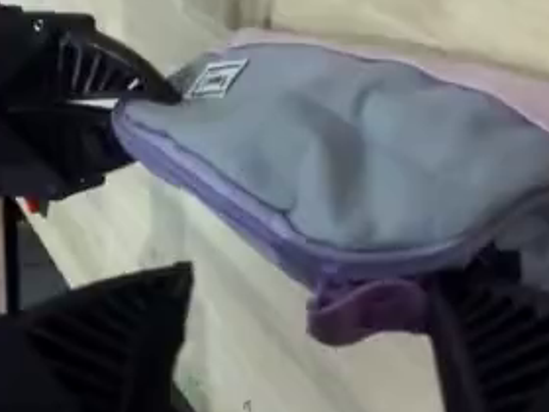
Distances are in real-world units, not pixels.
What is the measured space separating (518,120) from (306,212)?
2.82 inches

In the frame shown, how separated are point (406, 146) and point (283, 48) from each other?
0.098 m

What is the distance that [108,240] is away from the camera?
2.096ft

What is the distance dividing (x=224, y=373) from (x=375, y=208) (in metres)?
0.300

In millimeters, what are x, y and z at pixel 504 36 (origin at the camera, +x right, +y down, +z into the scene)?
(82, -60, 252)

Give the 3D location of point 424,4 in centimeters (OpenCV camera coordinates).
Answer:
(5.9, -7.9, 28.2)

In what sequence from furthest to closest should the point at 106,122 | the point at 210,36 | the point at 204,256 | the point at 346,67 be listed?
1. the point at 204,256
2. the point at 210,36
3. the point at 106,122
4. the point at 346,67

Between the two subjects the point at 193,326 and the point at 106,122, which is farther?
the point at 193,326

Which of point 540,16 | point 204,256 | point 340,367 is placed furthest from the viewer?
point 204,256

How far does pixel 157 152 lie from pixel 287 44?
7.7 centimetres

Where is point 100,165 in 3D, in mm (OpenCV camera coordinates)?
(-82, -19, 344)

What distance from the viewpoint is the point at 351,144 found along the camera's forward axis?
0.227m

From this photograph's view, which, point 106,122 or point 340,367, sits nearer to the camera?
point 106,122

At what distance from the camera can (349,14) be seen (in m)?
0.320

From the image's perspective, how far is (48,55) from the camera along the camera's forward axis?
332 mm

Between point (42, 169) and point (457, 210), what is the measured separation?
0.212 m

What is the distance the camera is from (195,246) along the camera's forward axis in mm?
492

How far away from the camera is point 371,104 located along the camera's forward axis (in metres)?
0.236

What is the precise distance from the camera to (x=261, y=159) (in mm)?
235

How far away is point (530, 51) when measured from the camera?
0.244m

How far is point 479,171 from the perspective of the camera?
0.213 metres

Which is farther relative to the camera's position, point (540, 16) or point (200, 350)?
point (200, 350)

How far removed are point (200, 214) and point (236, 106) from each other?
20.9 centimetres
